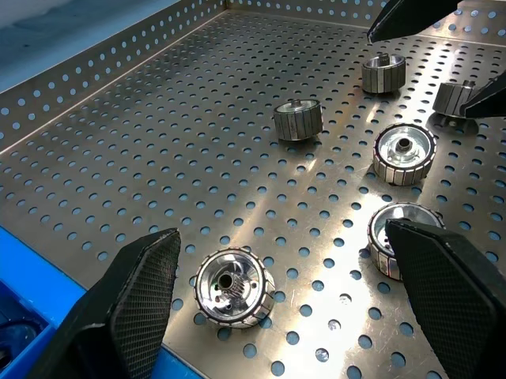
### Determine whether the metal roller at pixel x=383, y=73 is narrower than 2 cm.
No.

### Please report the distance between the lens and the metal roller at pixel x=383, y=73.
278 mm.

